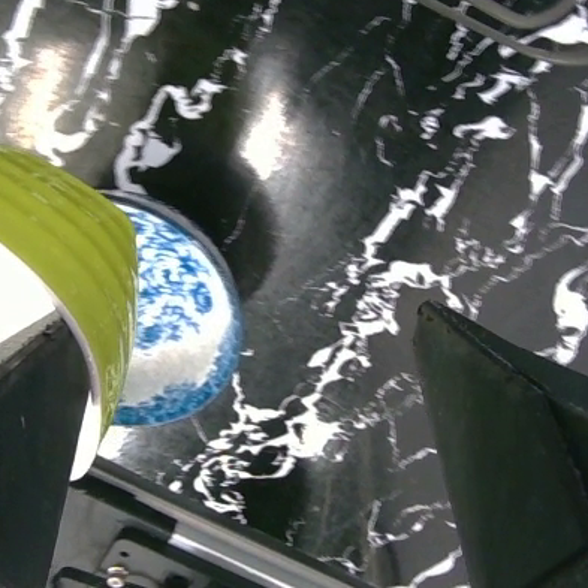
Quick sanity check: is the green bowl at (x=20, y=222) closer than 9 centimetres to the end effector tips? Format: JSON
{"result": true}
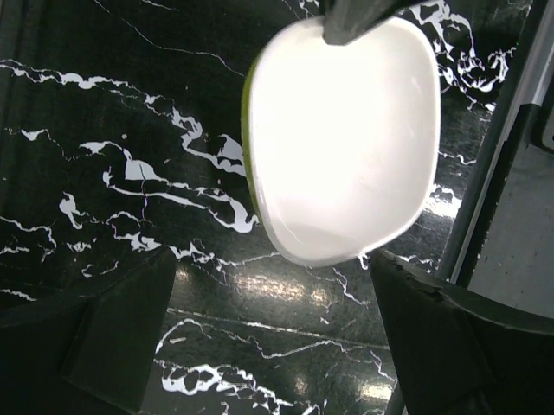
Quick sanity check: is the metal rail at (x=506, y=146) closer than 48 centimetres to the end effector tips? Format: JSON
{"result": true}
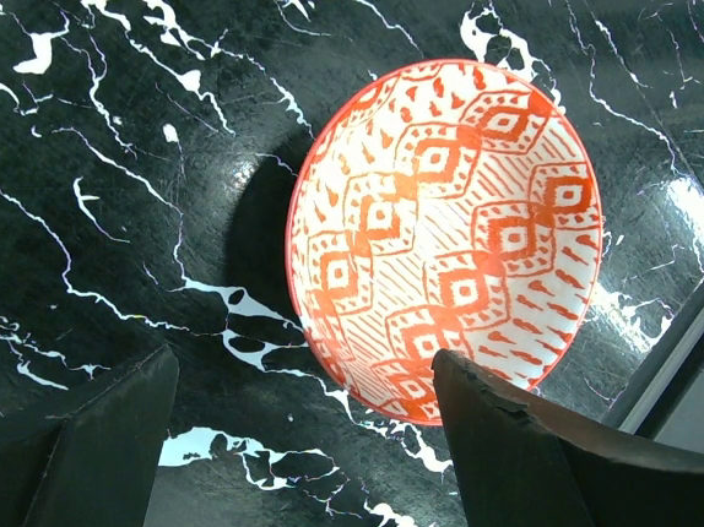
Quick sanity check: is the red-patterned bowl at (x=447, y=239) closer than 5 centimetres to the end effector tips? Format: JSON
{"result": false}
